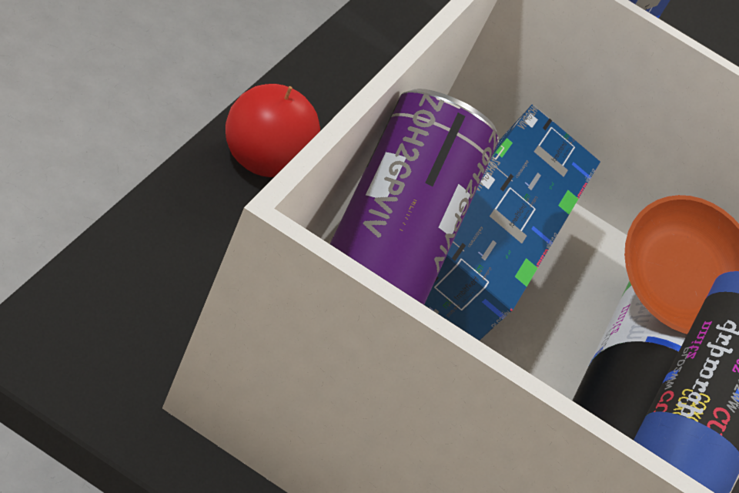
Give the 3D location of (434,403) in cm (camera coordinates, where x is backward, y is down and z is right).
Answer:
(-59.4, 7.8, 3.2)

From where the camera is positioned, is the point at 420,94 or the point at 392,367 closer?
the point at 392,367

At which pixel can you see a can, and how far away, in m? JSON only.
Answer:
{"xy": [416, 189], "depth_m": 0.689}

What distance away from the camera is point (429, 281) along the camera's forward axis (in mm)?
699

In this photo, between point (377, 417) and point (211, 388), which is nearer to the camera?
point (377, 417)

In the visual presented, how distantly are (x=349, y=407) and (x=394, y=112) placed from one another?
0.192 m

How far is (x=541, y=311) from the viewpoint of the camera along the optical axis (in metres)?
0.861

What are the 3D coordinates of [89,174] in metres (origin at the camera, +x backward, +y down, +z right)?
(-1.907, -0.115, -0.446)

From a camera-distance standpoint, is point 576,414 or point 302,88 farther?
point 302,88

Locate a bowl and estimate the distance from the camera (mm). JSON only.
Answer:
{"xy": [680, 256], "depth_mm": 786}

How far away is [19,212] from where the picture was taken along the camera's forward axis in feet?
5.910

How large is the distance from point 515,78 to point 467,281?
0.241 m

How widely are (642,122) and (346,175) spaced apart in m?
0.281

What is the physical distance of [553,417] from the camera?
1.853ft

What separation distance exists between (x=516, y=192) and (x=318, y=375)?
0.835 ft

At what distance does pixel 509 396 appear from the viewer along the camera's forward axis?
1.870ft

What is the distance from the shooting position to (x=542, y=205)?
0.822 metres

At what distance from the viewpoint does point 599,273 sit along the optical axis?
91.3cm

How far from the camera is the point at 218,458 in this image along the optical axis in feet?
2.238
